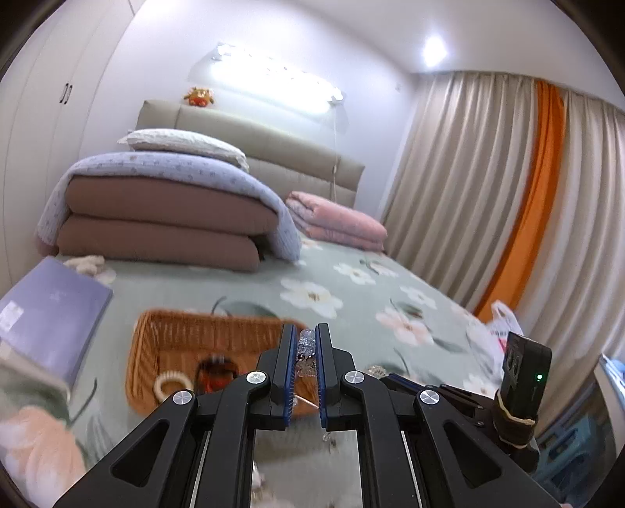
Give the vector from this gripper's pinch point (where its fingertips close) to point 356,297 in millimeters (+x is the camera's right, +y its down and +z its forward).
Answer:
(166, 65, 670)

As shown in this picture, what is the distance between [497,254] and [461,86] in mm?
1633

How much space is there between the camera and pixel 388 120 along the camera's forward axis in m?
2.047

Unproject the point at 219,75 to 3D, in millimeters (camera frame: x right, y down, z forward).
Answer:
(-661, -1441, 1294)

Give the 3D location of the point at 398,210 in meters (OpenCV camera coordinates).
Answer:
(0.891, -0.559, 2.217)

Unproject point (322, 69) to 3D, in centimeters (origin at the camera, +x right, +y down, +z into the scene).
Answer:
(12.8, -172.4, 157.3)

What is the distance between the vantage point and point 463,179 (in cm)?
160.9

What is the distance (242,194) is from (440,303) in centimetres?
103.3

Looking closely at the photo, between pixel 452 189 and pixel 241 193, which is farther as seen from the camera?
pixel 452 189

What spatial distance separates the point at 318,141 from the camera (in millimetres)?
1875

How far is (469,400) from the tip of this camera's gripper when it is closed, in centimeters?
20.0

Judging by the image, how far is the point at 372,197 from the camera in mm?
2328

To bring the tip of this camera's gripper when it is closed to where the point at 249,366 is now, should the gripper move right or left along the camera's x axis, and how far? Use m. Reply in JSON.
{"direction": "left", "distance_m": 0.094}

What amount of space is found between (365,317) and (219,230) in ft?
1.587

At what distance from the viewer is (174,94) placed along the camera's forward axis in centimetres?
121.7

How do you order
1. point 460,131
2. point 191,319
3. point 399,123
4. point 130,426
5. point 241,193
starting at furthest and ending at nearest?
point 399,123
point 460,131
point 241,193
point 191,319
point 130,426

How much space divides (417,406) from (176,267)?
25.59 inches

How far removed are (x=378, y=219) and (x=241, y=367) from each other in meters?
2.373

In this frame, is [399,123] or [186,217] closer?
[186,217]

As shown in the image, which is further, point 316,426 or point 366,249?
point 366,249

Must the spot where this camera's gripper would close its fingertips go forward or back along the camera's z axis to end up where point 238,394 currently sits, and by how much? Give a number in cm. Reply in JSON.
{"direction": "back", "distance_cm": 6.4}

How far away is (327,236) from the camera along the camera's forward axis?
142.6cm

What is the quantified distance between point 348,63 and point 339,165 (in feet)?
3.550

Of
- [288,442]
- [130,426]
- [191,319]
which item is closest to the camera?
[130,426]

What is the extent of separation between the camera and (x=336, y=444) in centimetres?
27.4

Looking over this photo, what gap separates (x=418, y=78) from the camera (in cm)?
193.7

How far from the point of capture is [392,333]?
0.632 metres
